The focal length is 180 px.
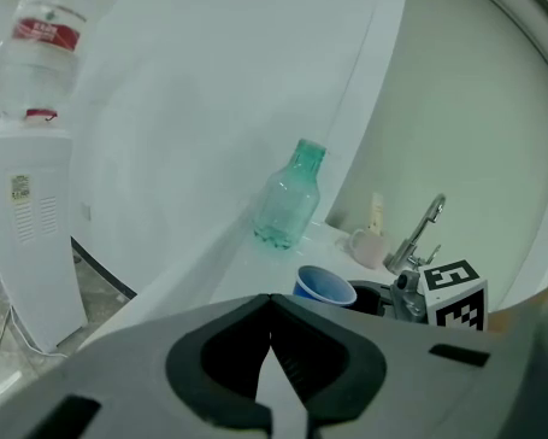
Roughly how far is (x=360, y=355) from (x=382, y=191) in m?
0.716

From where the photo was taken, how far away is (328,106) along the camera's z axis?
1.476 ft

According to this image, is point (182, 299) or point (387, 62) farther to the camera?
point (387, 62)

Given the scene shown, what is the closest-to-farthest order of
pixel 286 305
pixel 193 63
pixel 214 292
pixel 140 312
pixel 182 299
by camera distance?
pixel 286 305
pixel 140 312
pixel 182 299
pixel 214 292
pixel 193 63

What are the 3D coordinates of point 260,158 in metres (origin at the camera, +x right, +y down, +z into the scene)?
(-0.039, -0.182, 0.523)

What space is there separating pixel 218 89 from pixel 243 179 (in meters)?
0.303

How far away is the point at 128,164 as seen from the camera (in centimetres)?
60.4

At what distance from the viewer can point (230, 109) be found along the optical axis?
1.618 feet

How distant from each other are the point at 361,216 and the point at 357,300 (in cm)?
52.3

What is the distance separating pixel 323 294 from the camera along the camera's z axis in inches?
8.49

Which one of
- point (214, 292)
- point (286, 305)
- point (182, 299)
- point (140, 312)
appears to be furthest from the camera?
point (214, 292)

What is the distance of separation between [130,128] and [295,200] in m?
0.724

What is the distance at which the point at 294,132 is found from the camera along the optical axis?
48.6cm

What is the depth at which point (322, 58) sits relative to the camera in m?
0.409

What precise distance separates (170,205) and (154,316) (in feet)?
1.865

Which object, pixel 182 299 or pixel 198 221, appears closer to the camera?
pixel 182 299

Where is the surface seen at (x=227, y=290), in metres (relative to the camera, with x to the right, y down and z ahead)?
(-0.063, 0.097, 0.236)

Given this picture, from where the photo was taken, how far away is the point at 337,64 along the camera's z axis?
40.7cm

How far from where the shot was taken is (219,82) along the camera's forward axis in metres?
0.473

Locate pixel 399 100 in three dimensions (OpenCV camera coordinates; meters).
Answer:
(0.481, -0.441, 0.531)

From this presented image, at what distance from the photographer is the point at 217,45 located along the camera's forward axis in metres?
0.435

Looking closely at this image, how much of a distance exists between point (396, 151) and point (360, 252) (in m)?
0.430

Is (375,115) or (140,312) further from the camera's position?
(375,115)
